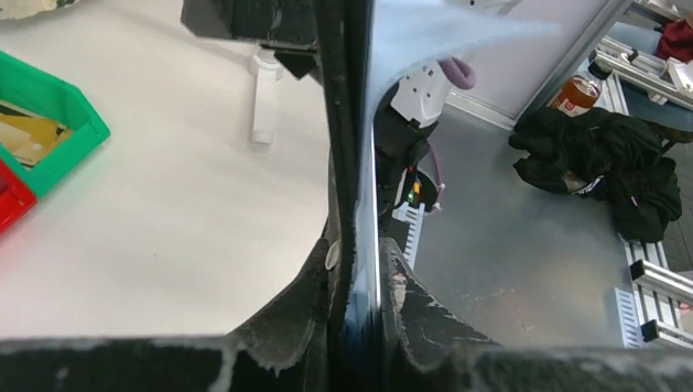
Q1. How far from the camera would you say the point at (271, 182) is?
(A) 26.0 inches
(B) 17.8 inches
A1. (A)

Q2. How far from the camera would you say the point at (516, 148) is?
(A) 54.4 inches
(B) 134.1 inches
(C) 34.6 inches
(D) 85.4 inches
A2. (C)

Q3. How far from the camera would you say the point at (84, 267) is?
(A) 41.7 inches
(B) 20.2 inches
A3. (B)

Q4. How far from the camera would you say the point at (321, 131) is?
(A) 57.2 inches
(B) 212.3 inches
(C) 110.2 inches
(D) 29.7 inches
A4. (D)

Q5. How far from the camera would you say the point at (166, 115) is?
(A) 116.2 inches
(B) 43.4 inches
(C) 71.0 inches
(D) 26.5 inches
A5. (D)

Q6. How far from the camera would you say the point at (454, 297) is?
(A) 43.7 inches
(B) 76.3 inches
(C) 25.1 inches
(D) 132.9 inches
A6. (C)

